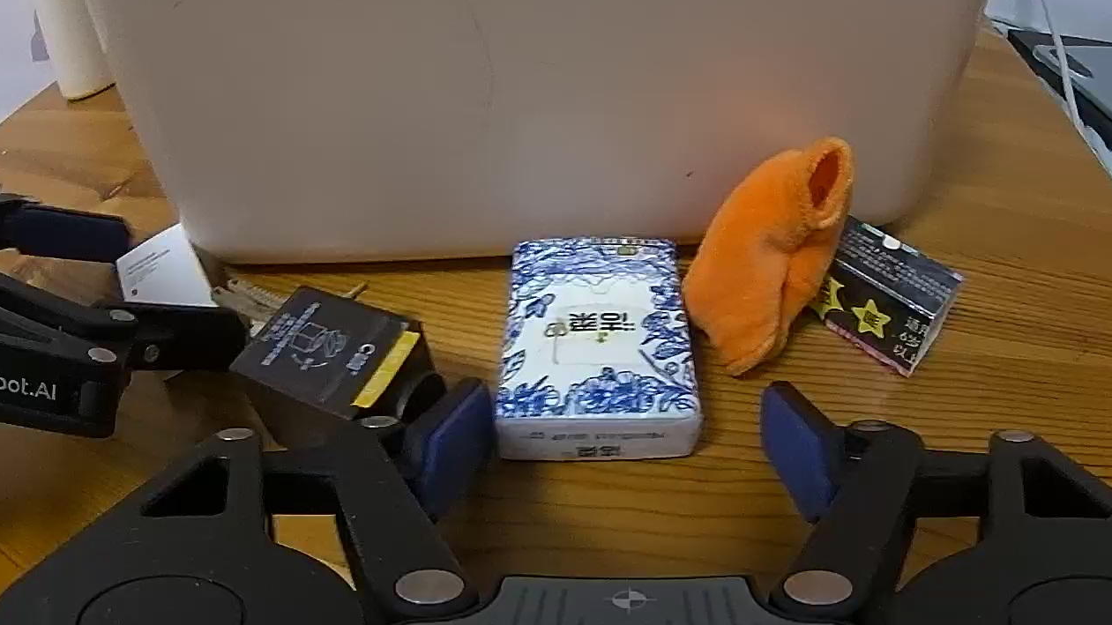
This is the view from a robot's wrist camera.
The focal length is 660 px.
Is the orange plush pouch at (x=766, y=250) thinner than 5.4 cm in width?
Yes
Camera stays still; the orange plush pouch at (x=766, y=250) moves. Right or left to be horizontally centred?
Left
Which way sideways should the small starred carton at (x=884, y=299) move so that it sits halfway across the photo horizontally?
Left
